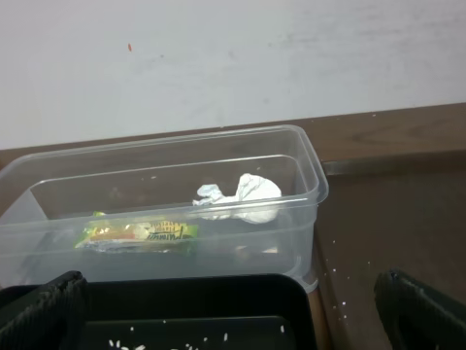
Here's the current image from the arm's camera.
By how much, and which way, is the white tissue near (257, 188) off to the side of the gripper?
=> right: 29 millimeters
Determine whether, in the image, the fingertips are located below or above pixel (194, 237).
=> below
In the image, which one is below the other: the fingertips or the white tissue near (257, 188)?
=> the fingertips
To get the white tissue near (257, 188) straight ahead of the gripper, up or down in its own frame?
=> down
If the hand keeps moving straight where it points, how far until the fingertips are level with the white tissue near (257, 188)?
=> approx. 229 millimeters
